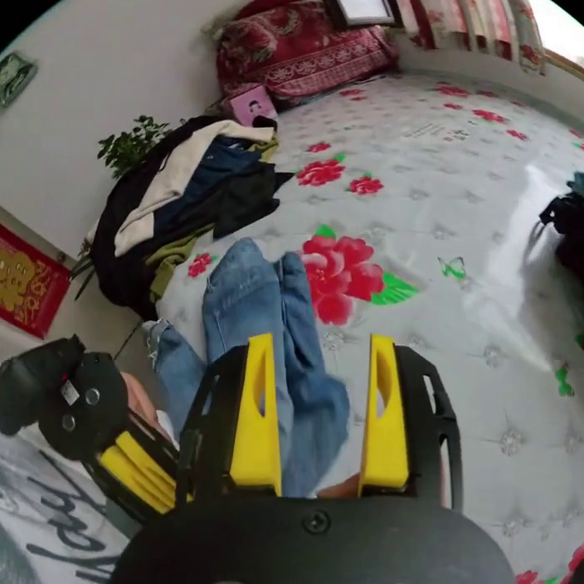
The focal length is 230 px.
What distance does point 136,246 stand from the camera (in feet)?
1.997

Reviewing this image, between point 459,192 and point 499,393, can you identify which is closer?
point 499,393

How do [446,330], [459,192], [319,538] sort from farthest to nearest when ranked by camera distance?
[459,192] > [446,330] > [319,538]

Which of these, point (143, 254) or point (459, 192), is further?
point (143, 254)

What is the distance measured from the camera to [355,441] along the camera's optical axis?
240mm

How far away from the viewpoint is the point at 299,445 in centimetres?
25.2

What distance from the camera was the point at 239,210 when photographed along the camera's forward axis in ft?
1.960

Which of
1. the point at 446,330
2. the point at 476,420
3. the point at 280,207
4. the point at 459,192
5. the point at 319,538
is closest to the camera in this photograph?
the point at 319,538

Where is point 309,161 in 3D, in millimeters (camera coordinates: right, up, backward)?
(44, 394, -657)

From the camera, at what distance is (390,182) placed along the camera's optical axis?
47.8 cm

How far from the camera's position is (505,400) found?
191 millimetres

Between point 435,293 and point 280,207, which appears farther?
point 280,207

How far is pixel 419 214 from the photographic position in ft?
1.308

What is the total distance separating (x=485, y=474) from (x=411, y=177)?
57.1cm

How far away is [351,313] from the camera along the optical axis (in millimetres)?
339

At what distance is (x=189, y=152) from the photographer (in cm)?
65.9

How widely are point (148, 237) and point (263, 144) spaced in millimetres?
506

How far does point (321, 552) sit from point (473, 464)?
11.38 inches

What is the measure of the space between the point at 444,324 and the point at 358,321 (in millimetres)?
123

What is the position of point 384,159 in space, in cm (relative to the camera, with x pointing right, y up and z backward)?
(22.8, 35.4, -53.9)

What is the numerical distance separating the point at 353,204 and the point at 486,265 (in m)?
0.284

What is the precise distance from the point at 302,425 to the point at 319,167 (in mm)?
630

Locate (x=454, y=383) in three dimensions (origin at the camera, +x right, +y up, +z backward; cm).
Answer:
(20.3, -10.5, -23.0)
